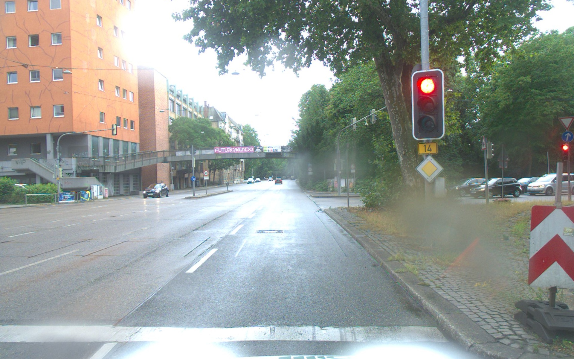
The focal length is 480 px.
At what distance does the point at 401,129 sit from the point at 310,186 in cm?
4037

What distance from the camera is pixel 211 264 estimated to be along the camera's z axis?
29.4 ft

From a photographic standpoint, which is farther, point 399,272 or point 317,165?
point 317,165

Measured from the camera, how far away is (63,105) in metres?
55.4

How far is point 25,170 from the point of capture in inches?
2090

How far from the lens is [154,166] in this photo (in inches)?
3048

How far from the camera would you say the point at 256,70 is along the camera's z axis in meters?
24.6

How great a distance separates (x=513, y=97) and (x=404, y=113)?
41.6m

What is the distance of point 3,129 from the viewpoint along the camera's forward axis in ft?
185

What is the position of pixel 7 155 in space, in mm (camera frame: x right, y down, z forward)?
(-35149, -2456, 59604)

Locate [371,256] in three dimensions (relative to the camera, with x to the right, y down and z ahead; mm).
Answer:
(1578, 1514, 9596)

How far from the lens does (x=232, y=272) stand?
806cm

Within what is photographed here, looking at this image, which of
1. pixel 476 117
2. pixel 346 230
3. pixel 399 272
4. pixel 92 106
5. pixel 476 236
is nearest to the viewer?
pixel 399 272

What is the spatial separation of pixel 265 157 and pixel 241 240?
210ft

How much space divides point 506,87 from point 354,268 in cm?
5616

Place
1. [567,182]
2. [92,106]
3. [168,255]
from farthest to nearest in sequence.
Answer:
[92,106] → [567,182] → [168,255]

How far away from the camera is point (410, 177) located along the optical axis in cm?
2225

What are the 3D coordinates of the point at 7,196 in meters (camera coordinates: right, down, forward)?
(-25.87, 1.75, 43.97)

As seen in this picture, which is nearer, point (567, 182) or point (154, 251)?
point (154, 251)

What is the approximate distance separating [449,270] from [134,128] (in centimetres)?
6876

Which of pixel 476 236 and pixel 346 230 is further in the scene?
pixel 346 230

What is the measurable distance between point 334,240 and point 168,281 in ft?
19.2

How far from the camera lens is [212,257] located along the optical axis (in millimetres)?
9613
